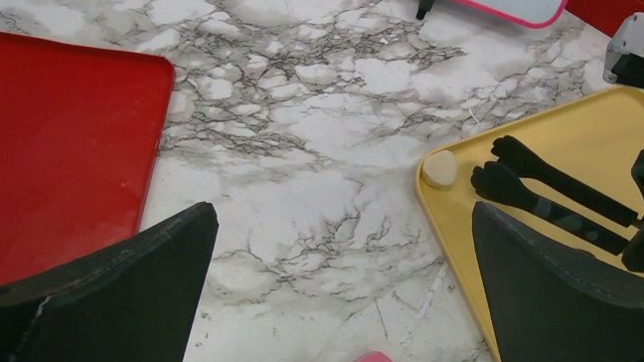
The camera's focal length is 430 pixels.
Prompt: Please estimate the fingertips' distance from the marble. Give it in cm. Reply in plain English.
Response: The gap is 27.7 cm.

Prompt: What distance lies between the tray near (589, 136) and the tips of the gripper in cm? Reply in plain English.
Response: Roughly 39.1 cm.

